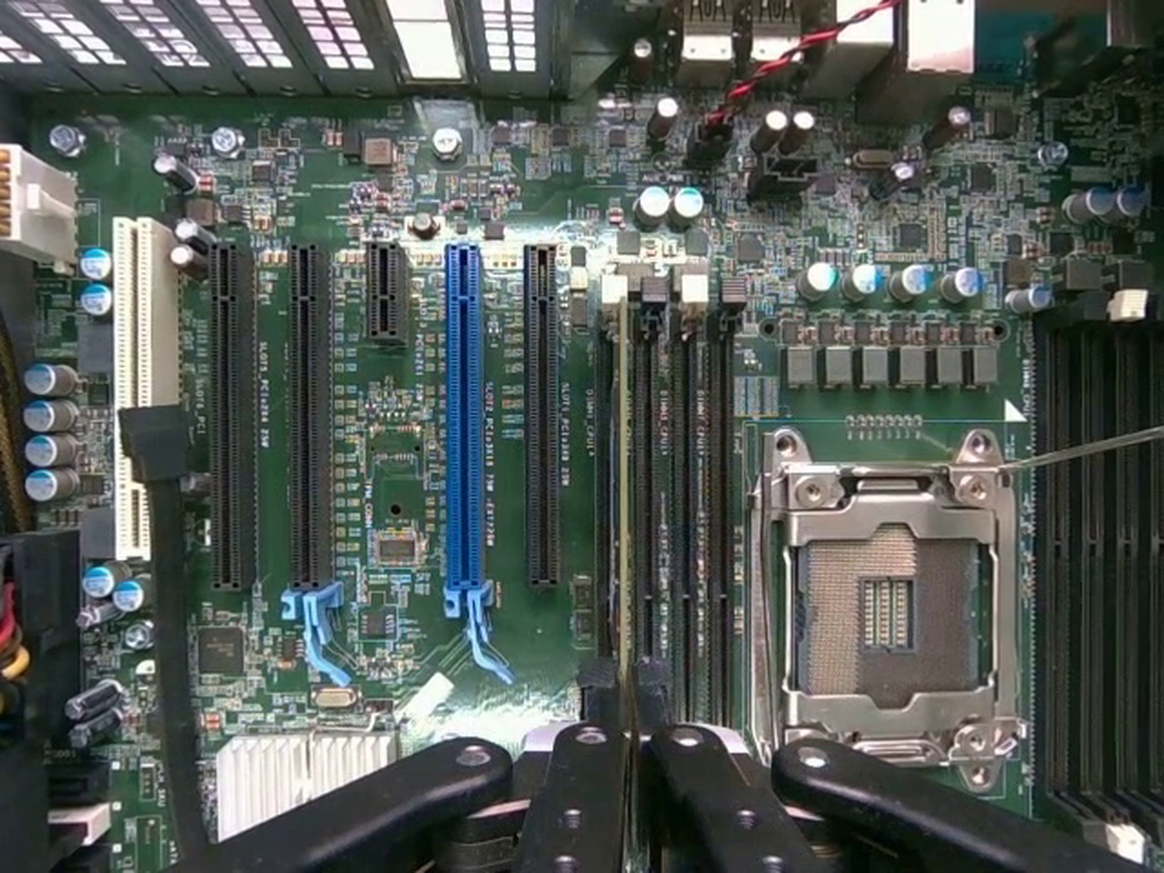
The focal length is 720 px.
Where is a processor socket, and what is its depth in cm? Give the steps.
Pixel: (883, 599)
Edges: (750, 609), (1017, 609)
Apparent size = 1017 - 750 = 267 px
Actual size ≈ 7.7 cm
Distance from the camera = focal length · actual size / apparent size = 720 · 7.7 / 267 = 20.8 cm
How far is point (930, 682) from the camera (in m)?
0.20
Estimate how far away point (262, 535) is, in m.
0.19
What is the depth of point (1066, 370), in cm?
20.1
